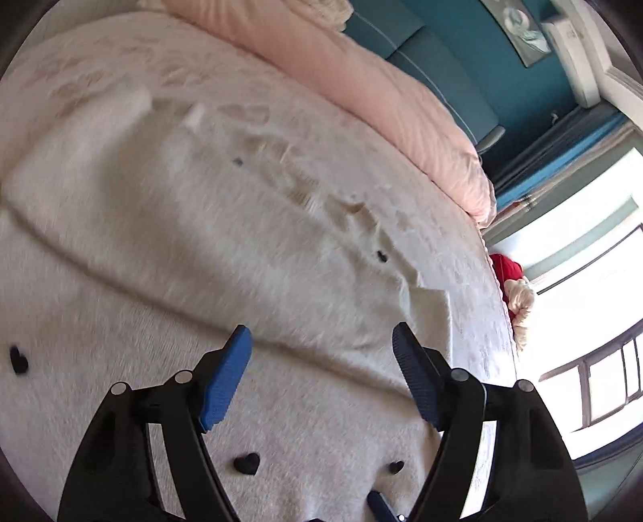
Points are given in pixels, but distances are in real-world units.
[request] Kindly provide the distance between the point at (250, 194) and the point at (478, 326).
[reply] Looks like 61.9cm.
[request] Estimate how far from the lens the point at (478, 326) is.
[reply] It's 53.7cm away.
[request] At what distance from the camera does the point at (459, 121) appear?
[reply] The depth is 127.4cm.
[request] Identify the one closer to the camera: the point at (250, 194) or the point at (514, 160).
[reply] It's the point at (250, 194).
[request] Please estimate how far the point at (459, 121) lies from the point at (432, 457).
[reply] approx 177.8cm
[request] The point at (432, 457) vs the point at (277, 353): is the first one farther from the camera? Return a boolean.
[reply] True
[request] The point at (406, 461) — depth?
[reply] The camera is 18.5cm from the point at (406, 461).
